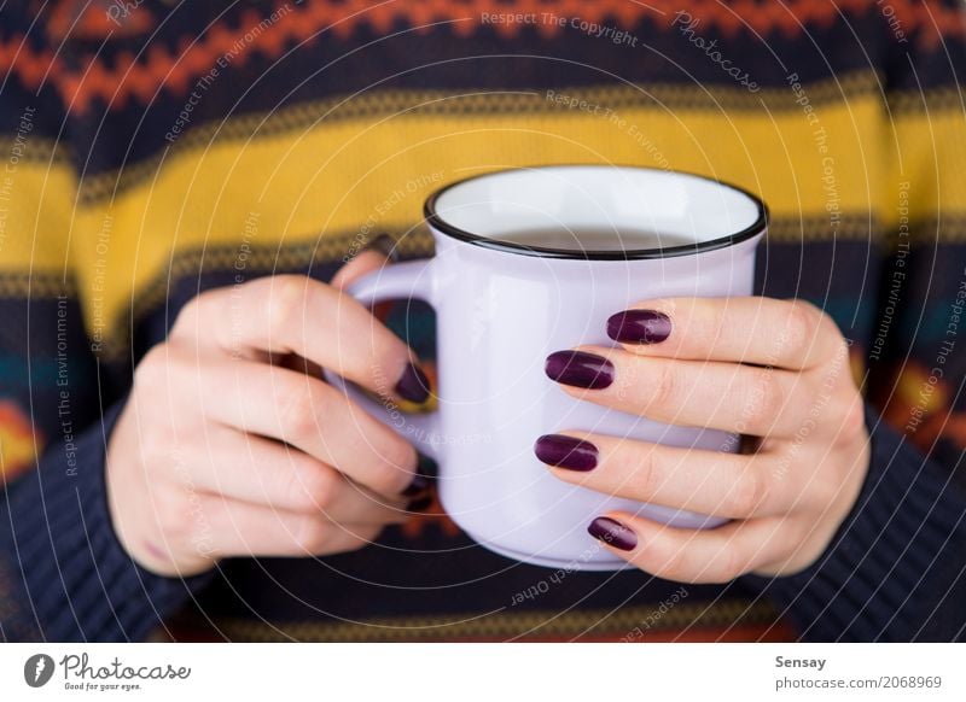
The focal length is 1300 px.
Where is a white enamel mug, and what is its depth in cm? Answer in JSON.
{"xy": [543, 321], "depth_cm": 31.7}
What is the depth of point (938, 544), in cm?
42.4
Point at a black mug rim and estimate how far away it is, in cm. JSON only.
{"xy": [594, 252], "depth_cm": 30.4}
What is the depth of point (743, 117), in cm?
44.5
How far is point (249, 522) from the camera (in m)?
0.394
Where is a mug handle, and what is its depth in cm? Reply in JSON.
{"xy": [383, 292], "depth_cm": 33.6}
